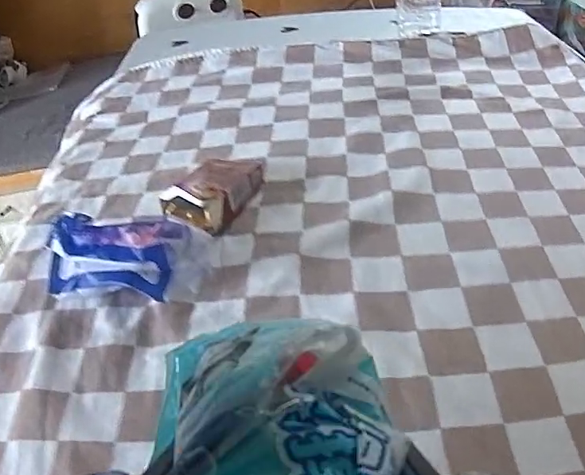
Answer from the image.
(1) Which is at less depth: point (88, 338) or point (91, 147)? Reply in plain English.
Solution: Point (88, 338), I think.
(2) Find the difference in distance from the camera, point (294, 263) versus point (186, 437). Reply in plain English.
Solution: Point (294, 263) is 0.323 m farther back.
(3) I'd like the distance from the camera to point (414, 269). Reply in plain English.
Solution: Depth: 0.425 m.
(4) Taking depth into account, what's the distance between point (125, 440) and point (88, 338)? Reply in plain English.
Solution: Approximately 0.097 m.
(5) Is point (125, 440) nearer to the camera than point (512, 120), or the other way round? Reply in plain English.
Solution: Should be point (125, 440).
